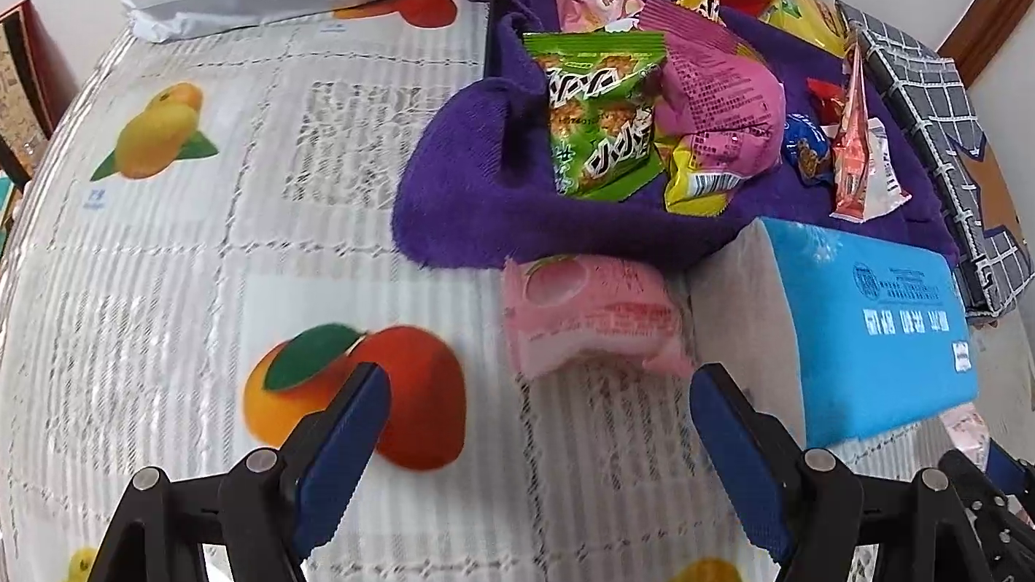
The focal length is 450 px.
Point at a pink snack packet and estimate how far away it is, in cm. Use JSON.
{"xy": [593, 319], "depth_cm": 14.7}
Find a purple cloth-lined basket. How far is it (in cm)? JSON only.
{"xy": [469, 122], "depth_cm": 15.8}
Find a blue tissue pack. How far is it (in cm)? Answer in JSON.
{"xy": [877, 327], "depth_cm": 13.1}
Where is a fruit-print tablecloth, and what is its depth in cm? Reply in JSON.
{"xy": [184, 254], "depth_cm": 14.5}
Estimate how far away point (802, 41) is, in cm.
29.8
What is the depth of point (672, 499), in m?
0.145
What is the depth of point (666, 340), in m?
0.151
